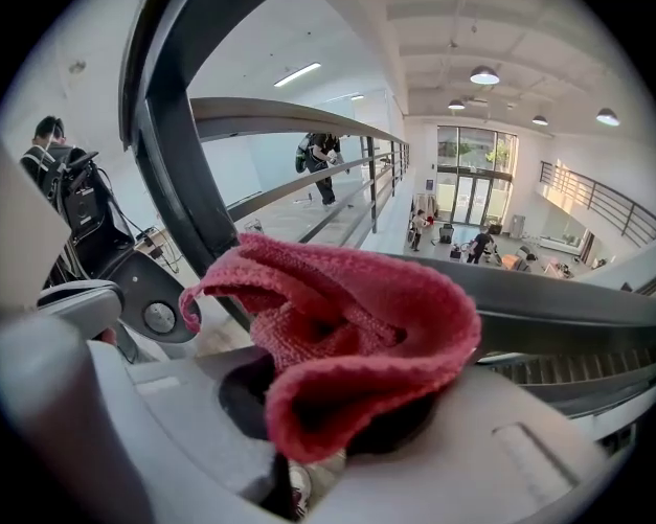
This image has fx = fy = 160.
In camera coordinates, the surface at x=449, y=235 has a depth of 4.00 m.
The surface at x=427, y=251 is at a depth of 4.78 m.
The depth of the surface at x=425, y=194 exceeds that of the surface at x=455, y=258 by 2.18 m.
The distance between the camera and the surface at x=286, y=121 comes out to 0.30 m.
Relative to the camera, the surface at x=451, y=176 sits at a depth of 4.74 m.
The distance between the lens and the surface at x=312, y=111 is 0.35 m.
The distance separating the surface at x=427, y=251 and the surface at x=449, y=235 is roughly 0.94 m.
